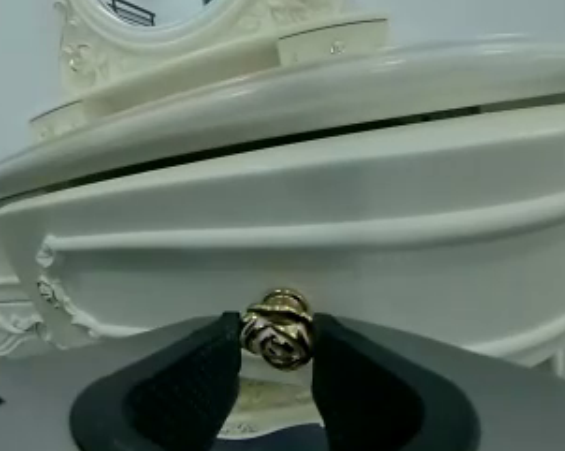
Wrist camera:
Query: distance from camera to the gold knob @ (x=277, y=330)?
Result: Approximately 105 mm
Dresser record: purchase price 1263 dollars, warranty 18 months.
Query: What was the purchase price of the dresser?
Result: The dresser's purchase price was 1263 dollars.
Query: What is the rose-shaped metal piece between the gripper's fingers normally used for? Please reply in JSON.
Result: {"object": "rose-shaped knob", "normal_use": "pulling a drawer open or pushing it closed"}
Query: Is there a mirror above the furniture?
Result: Yes, part of one.
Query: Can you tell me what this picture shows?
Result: A dark two-fingered gripper is at a rose-shaped knob on the front of an ornate white dresser, with part of a mirror above it.
